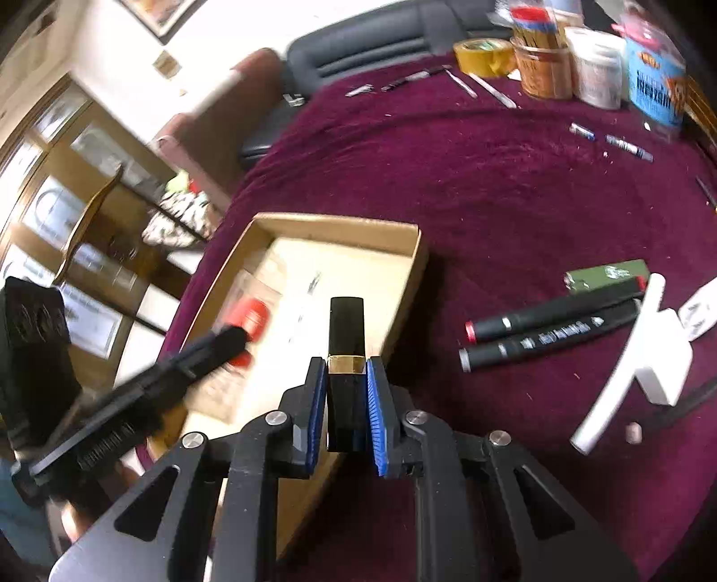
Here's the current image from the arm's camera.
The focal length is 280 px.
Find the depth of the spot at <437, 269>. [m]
0.204 m
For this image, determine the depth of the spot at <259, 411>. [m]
0.215 m
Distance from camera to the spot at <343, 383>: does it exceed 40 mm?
yes
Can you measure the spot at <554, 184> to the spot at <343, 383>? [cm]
24.2 cm
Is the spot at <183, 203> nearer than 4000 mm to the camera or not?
yes
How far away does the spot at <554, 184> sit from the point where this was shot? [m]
0.180 m
